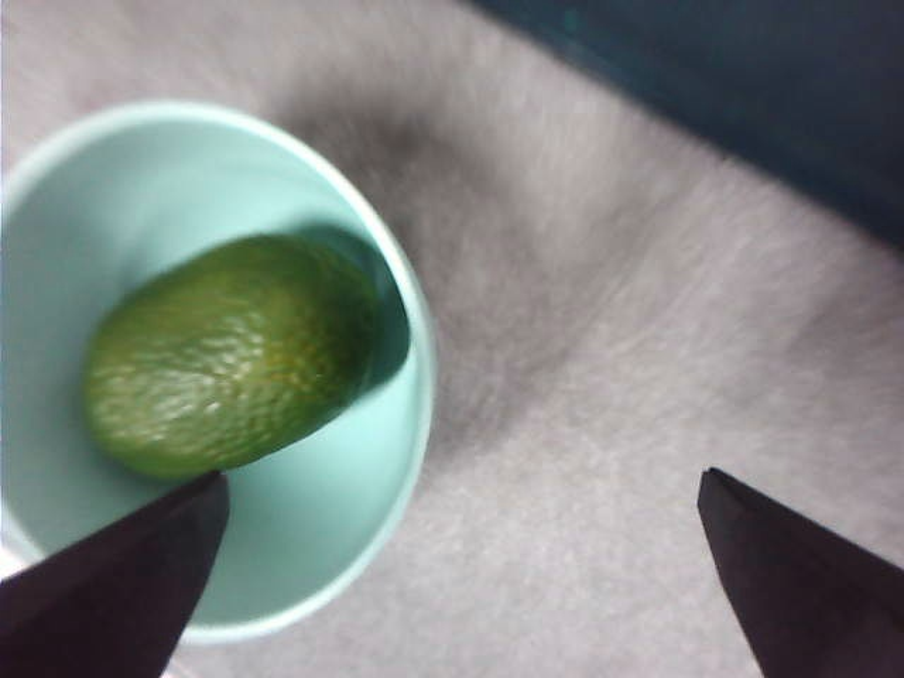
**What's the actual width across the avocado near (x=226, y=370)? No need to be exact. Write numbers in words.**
five centimetres

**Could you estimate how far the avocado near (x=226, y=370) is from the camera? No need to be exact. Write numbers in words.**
fourteen centimetres

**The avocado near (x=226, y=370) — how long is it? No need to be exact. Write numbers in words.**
seven centimetres

